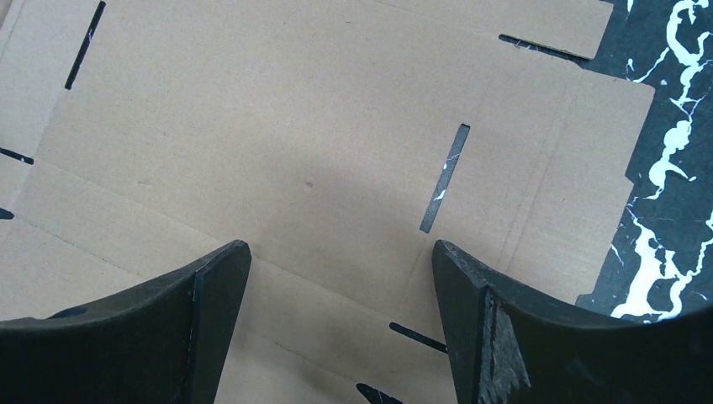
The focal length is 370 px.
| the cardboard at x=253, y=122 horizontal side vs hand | left |
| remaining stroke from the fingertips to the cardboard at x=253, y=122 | 58 millimetres |
